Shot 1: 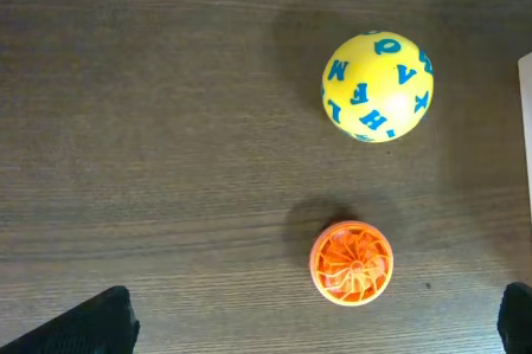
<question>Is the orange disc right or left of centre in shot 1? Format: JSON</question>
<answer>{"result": "right"}</answer>
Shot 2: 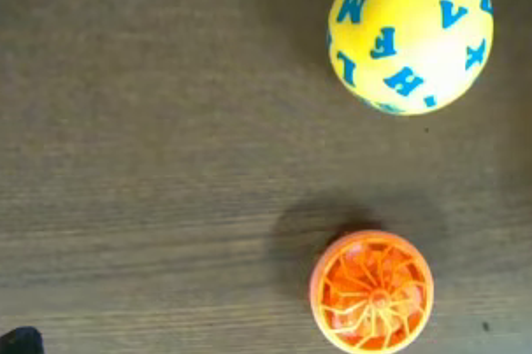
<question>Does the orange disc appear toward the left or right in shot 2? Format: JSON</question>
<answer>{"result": "right"}</answer>
